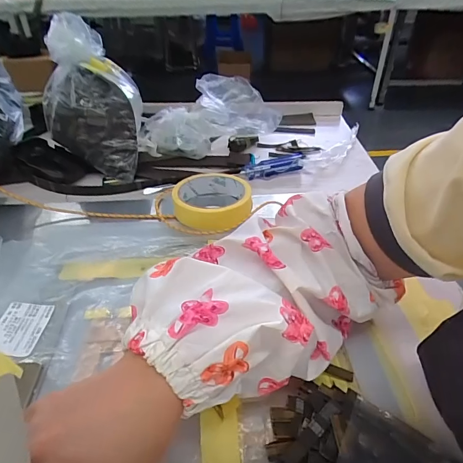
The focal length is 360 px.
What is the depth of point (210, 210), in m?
0.419
